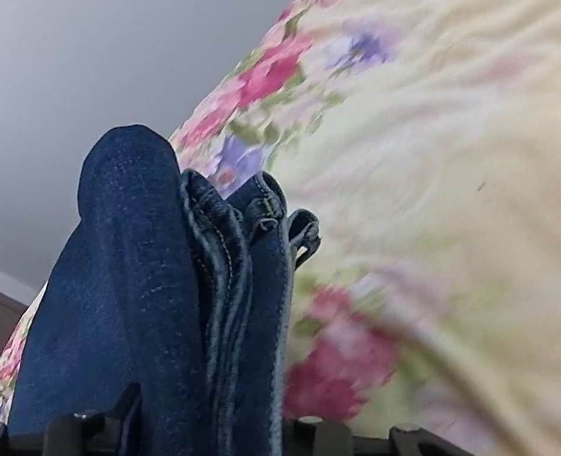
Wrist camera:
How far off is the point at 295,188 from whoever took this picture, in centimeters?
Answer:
approximately 36 cm
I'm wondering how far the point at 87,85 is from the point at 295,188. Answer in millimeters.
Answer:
approximately 1743 mm
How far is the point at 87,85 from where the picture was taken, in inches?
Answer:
approximately 70 in
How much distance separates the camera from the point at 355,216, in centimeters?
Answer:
approximately 30 cm
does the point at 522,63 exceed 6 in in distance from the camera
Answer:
yes
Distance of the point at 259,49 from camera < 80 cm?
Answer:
yes
